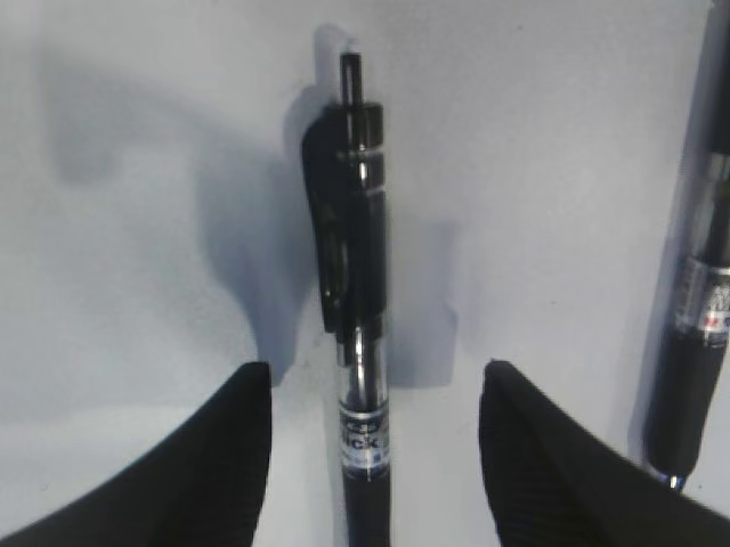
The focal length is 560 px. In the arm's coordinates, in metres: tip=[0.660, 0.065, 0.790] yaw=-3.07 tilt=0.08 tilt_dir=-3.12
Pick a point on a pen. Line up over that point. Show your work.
Pen: pixel (340, 145)
Going straight down, the gripper lands at: (374, 392)
Error right in the picture ≈ -0.007 m
Error up in the picture ≈ 0.054 m
Picture right, in the arm's axes = (cos(yaw), sin(yaw)) = (cos(-3.07), sin(-3.07)) = (-0.997, -0.072)
Picture up, in the arm's axes = (-sin(yaw), cos(yaw)) = (0.072, -0.997)
Move = error right * picture right + error up * picture up = -0.007 * (-0.997, -0.072) + 0.054 * (0.072, -0.997) = (0.011, -0.053) m
Goal = tip + move = (0.660, 0.065) + (0.011, -0.053) = (0.671, 0.012) m
Distance to move = sqrt(0.011^2 + (-0.053)^2) = 0.054 m
Lined up already (within 0.02 m)? 0.054 >= 0.02, so no
